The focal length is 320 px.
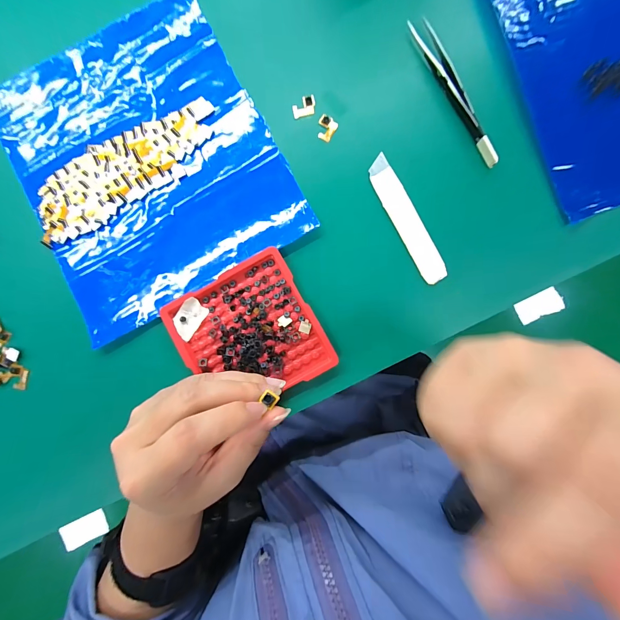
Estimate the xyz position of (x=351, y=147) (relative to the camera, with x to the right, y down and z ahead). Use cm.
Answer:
(3.2, -12.6, 24.4)

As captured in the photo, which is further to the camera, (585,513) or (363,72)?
(363,72)

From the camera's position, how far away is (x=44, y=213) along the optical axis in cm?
24.7

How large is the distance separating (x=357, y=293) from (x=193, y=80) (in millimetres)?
212

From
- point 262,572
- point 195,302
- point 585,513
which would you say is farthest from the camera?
point 195,302

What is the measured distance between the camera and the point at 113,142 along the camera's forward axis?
25.0cm

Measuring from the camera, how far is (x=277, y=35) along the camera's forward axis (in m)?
0.255

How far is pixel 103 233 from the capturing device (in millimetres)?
248

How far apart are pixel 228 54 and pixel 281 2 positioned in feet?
0.232

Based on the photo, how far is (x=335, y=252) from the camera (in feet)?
0.792

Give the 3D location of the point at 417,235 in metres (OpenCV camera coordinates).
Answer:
(0.081, -0.056, 0.238)

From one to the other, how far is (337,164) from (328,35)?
4.29 inches

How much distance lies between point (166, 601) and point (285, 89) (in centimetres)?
39.1

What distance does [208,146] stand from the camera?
0.819 ft

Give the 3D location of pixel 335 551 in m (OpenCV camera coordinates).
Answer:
(0.015, 0.143, 0.188)

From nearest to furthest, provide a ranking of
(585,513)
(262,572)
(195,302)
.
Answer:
(585,513), (262,572), (195,302)

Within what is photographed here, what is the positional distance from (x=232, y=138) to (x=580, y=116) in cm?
27.8

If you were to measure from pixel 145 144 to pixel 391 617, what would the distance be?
0.345m

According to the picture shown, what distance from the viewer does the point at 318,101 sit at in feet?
0.809

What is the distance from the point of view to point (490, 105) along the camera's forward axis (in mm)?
240

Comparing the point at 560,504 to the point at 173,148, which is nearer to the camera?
the point at 560,504

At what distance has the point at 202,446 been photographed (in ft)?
0.457

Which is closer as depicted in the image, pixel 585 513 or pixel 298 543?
pixel 585 513
